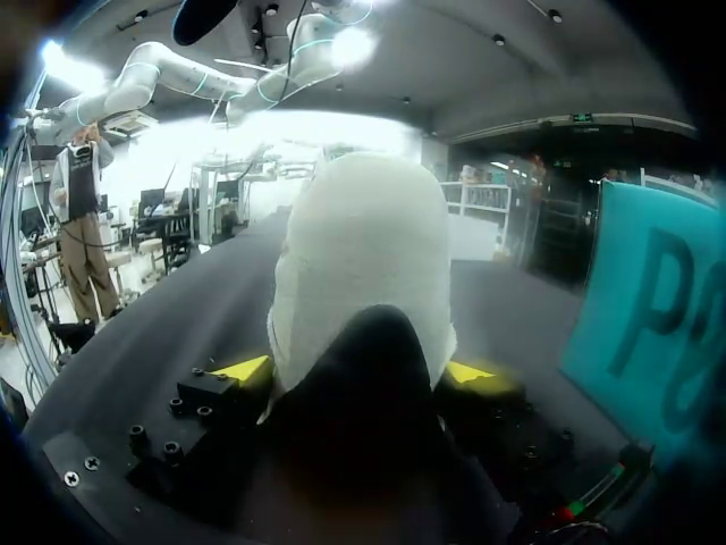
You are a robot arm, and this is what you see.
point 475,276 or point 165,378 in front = Point 165,378.
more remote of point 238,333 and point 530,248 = Point 530,248.
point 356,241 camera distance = 7.8 centimeters.
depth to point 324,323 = 7.9 centimeters.
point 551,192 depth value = 257.2 centimeters.
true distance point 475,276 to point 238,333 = 38.0 centimeters.
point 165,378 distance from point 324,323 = 12.4 centimeters.
